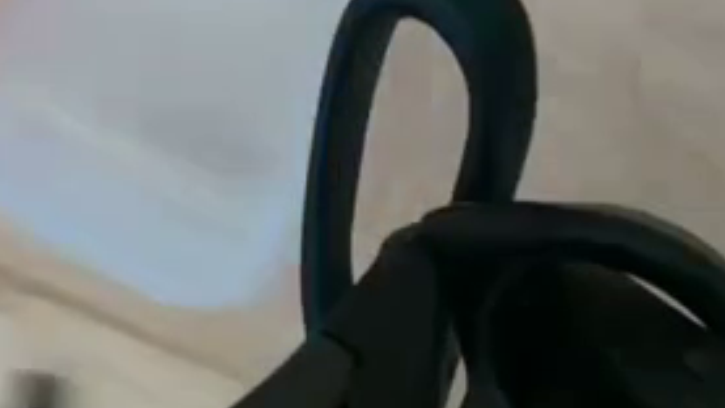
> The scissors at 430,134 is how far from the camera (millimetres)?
184mm
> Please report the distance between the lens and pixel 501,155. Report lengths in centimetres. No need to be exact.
11cm
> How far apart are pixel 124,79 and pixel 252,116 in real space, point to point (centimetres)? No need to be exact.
4cm
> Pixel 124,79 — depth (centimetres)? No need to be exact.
21cm
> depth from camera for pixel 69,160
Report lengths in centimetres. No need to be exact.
23cm
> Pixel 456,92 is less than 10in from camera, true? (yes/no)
Yes
